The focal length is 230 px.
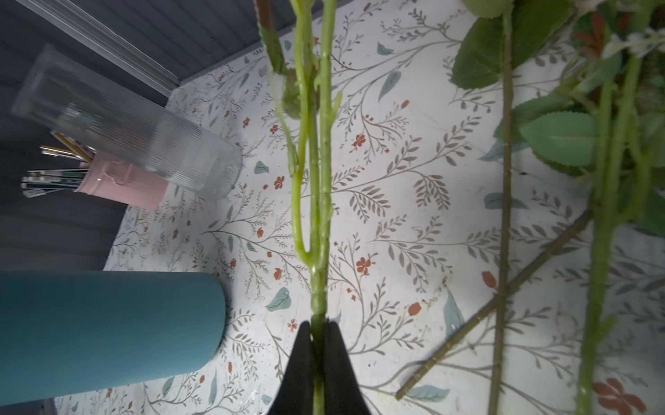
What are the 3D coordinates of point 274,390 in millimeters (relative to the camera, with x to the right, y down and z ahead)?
(-41, 158, 208)

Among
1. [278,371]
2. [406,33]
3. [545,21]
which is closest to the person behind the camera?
[545,21]

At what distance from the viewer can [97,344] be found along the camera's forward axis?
0.578 ft

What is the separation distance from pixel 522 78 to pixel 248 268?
0.297 m

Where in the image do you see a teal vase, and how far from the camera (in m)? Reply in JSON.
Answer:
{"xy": [107, 330], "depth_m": 0.181}

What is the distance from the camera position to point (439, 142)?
18.8 centimetres

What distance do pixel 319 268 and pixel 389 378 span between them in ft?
0.431

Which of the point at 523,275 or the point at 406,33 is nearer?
the point at 523,275

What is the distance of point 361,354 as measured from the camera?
175 millimetres

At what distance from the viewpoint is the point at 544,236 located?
13.7 centimetres

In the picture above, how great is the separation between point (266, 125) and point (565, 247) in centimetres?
31.9

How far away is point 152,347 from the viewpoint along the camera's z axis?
203mm

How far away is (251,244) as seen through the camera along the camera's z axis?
0.280 meters

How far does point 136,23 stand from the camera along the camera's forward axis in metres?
0.498

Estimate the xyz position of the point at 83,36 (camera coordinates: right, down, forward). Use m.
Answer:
(-0.532, -0.351, 0.524)

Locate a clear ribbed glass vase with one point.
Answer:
(144, 144)

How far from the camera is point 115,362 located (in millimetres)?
186

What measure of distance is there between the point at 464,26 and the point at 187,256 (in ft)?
1.389
